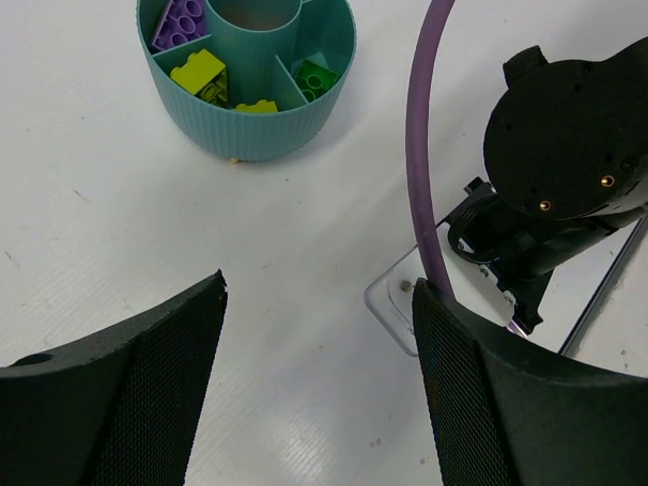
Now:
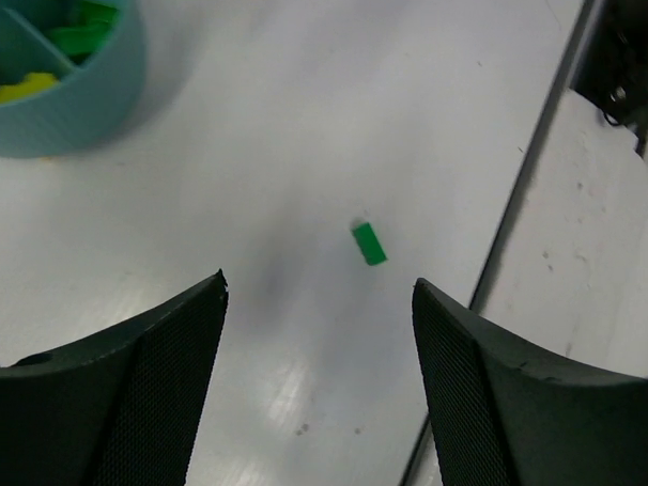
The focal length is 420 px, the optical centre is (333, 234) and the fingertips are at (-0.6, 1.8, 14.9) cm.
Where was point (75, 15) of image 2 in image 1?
[296, 67]
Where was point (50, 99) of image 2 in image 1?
[265, 121]
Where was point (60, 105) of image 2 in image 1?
[268, 126]
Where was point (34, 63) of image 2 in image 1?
[265, 94]
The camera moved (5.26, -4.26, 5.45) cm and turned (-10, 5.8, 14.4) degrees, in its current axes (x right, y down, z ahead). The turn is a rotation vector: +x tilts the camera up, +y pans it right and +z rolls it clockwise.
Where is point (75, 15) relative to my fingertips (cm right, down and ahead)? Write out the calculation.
In image 1: (296, 67)
Lens distortion: small
Without the rotation = (296, 67) rotated by (10, -5.8, -14.4) degrees = (193, -7)
Shift in x = 193 − 75 = 118 px
Pixels from centre = 193 − 333 = -140 px
Depth = (focal length × move right − pixels from centre × move ahead) / shift = (420 × 5.26 − (-140) × 5.45) / 118 = (2209.2 − (-763)) / 118 = 2972.2 / 118 = 25.2 cm
Right of the camera ≈ -15.7 cm
Down from the camera ≈ -13.4 cm
Offset = (right, down, depth) − fingertips = (-15.7, -13.4, 25.2) − (-0.6, 1.8, 14.9) = (-15.1, -15.2, 10.3) cm
If I closed now, would that point be between the fingertips? no
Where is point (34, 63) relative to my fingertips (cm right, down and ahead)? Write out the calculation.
In image 1: (265, 94)
Lens distortion: small
Without the rotation = (265, 94) rotated by (10, -5.8, -14.4) degrees = (168, 32)
Shift in x = 168 − 34 = 134 px
Pixels from centre = 168 − 333 = -165 px
Depth = (focal length × move right − pixels from centre × move ahead) / shift = (420 × 5.26 − (-165) × 5.45) / 134 = (2209.2 − (-899.25)) / 134 = 3108.45 / 134 = 23.2 cm
Right of the camera ≈ -16.7 cm
Down from the camera ≈ -9.6 cm
Offset = (right, down, depth) − fingertips = (-16.7, -9.6, 23.2) − (-0.6, 1.8, 14.9) = (-16.1, -11.4, 8.3) cm
If I closed now, would that point be between the fingertips? no
